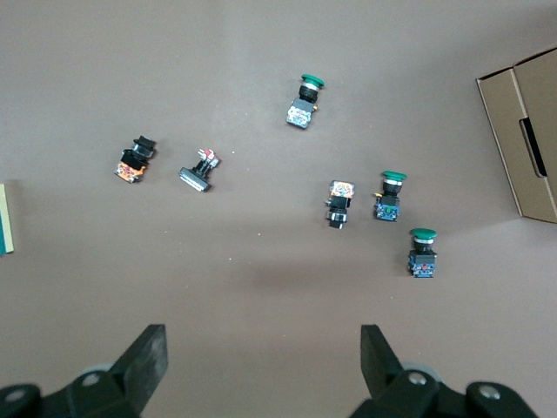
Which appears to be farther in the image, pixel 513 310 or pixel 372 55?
pixel 513 310

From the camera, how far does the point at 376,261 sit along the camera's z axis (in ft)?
1.90

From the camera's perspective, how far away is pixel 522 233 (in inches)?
22.30

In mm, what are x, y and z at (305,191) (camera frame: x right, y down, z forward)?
(42, -32, 568)

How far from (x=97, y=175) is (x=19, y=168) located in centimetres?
13.8

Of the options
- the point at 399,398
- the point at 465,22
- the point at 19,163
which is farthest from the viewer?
the point at 19,163

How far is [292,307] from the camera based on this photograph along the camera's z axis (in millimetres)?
597

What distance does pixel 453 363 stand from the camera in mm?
601

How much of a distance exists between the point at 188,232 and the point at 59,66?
34.7 cm

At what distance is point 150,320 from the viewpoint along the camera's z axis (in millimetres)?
609

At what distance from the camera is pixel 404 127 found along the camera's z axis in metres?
0.55

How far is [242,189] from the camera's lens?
57.1cm

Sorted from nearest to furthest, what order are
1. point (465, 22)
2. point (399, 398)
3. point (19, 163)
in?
point (399, 398)
point (465, 22)
point (19, 163)

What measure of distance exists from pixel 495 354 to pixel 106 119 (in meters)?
0.79

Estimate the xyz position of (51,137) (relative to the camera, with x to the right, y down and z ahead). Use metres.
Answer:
(-0.390, -0.125, 0.568)

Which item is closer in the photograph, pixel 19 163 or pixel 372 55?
pixel 372 55

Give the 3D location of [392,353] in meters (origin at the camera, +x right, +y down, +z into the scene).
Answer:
(0.039, 0.051, 0.119)

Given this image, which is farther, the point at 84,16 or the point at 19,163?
the point at 19,163

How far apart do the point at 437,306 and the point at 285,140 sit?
0.39 metres

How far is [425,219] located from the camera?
0.57 metres

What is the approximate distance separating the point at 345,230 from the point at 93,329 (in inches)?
19.45

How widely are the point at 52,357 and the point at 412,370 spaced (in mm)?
735

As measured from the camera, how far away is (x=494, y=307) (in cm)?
58.5
